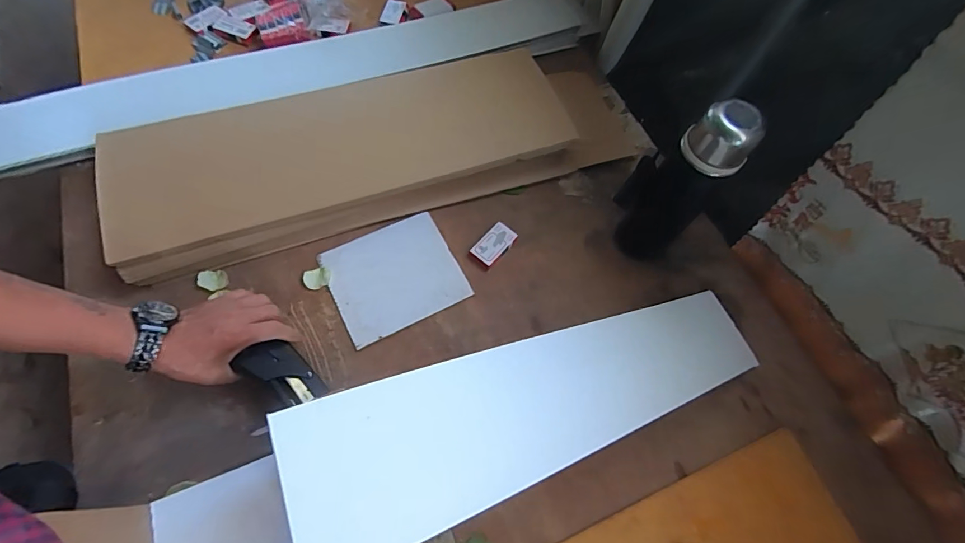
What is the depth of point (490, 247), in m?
0.643
